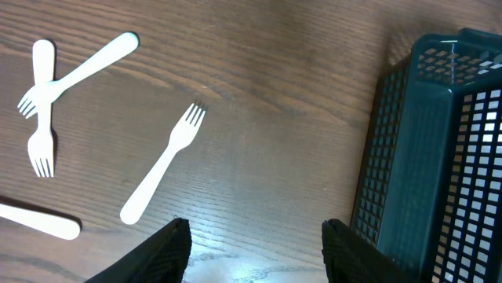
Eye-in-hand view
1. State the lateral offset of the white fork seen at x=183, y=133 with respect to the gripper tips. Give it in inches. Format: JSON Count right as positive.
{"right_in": -3.2}
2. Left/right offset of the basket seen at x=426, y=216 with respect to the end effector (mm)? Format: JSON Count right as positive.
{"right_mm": 219}
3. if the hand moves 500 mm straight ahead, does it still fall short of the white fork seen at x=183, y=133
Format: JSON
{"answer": false}
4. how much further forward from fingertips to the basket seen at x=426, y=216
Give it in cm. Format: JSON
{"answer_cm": 17.5}
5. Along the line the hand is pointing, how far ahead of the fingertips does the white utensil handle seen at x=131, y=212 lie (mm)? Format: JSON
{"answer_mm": 162}
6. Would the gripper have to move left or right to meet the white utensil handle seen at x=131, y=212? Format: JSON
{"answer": "left"}
